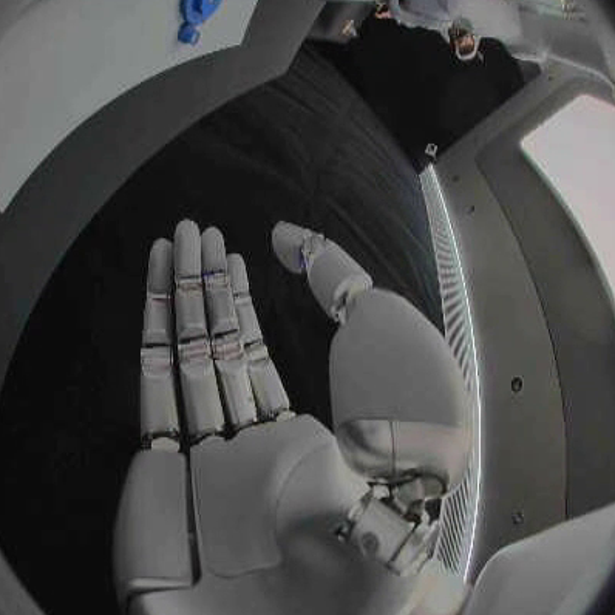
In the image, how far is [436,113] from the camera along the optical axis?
203.2 cm

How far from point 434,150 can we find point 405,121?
23.53 inches

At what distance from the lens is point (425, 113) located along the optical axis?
2.100m

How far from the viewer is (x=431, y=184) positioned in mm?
2464

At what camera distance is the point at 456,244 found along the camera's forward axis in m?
1.767

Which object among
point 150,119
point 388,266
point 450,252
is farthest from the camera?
point 450,252

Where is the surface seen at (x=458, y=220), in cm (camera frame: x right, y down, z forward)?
(165.1, -73.8, 184.4)

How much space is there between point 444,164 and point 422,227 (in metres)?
1.337

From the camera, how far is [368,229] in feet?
3.887

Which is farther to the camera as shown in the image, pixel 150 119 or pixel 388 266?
pixel 388 266

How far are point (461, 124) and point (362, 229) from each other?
2588 mm

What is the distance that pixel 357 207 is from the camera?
1172mm

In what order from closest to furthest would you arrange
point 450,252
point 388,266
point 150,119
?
point 150,119, point 388,266, point 450,252

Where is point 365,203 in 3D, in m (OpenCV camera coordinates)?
(0.382, -0.539, 1.253)

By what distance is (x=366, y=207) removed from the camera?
1.249 m

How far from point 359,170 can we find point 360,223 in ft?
1.475

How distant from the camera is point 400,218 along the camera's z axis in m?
1.591

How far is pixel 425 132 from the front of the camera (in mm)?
2307

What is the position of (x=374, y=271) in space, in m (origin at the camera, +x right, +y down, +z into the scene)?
(0.369, -0.157, 1.098)

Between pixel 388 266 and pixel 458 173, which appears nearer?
pixel 388 266

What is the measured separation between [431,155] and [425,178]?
0.331 meters

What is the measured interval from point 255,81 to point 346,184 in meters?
0.866
